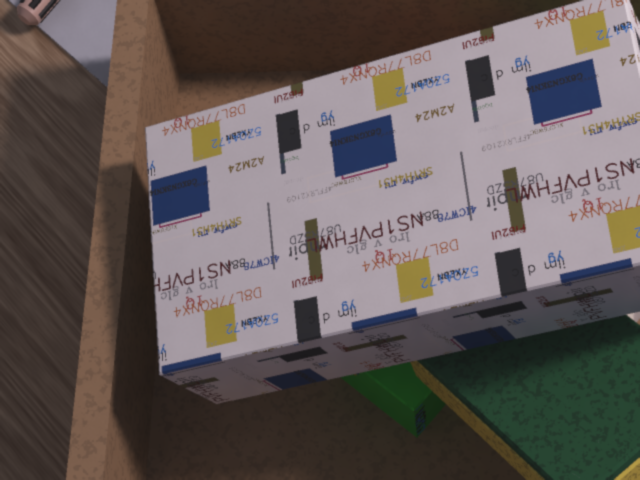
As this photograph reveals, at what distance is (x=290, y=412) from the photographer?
2.062ft

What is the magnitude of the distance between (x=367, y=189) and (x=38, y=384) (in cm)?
20.0

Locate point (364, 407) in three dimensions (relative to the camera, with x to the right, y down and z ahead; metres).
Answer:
(0.019, 0.071, 0.626)

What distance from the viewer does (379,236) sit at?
20.67 inches

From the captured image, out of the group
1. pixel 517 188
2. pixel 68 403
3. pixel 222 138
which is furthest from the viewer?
pixel 68 403

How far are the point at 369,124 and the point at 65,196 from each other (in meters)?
0.202

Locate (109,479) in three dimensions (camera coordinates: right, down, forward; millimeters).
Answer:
(-79, 90, 558)

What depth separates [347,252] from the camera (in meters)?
0.528

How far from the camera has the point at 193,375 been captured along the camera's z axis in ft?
1.795

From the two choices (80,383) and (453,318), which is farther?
(80,383)

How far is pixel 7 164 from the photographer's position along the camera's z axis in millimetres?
699

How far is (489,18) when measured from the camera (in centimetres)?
65.5

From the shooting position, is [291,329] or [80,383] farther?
[80,383]

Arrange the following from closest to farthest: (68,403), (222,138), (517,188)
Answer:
(517,188) → (222,138) → (68,403)

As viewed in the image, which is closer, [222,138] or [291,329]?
[291,329]

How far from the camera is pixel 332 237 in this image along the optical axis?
1.747ft

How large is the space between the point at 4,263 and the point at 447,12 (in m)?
0.230

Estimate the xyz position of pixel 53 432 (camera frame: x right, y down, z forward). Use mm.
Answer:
(-115, 83, 640)

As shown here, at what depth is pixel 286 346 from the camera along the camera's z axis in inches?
20.74

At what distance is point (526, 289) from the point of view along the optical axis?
1.632ft

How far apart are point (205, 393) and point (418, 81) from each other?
144 mm

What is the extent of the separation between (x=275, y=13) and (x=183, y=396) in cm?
17.3

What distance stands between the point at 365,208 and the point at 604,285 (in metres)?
0.090
